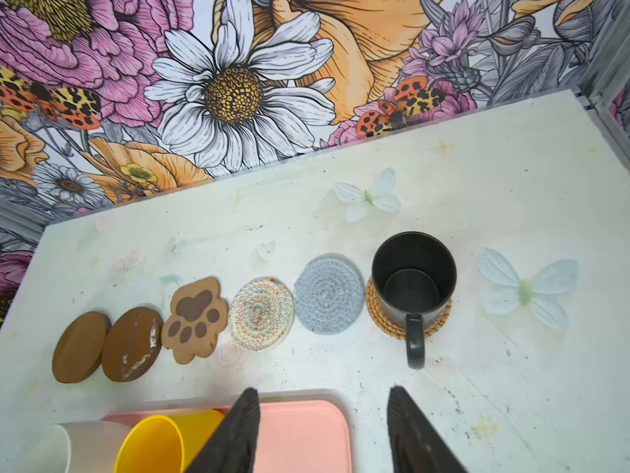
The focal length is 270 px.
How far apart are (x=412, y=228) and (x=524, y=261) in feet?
0.466

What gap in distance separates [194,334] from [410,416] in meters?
0.409

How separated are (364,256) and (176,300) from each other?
320 millimetres

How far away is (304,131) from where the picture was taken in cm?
50.4

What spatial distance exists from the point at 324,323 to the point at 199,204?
0.353 m

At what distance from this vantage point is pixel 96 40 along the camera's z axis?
374mm

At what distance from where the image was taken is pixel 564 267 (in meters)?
0.311

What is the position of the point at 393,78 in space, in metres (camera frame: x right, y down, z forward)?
(0.124, -0.232, 0.427)

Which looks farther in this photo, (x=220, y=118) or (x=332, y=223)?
(x=220, y=118)

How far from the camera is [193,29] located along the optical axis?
0.365m

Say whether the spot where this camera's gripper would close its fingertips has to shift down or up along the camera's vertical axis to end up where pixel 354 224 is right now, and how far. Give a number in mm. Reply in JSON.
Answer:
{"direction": "up", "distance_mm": 71}

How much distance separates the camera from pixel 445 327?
0.319 meters

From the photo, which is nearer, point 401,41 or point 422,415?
point 422,415

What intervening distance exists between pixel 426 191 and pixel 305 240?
20.3 cm

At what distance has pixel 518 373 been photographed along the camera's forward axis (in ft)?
0.916

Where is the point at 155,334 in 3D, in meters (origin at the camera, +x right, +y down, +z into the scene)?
(-0.254, 0.148, 0.423)

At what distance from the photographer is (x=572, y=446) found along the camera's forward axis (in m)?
0.242

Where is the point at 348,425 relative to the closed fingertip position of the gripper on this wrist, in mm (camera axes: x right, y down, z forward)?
(38, 154, 210)

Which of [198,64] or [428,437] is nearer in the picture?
[428,437]

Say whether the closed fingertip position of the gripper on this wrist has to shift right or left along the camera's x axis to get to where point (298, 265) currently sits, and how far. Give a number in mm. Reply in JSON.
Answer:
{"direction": "left", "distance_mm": 27}

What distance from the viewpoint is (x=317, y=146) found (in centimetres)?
53.4

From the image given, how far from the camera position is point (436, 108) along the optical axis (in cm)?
47.6

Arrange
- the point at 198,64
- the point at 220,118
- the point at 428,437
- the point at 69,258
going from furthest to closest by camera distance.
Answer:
the point at 69,258 → the point at 220,118 → the point at 198,64 → the point at 428,437

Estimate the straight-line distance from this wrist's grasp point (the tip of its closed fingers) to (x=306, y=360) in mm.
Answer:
277

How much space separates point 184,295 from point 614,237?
1.987ft

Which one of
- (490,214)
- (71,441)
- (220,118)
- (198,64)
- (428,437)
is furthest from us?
(220,118)

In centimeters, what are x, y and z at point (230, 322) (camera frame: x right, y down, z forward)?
(-12.8, 12.3, 40.0)
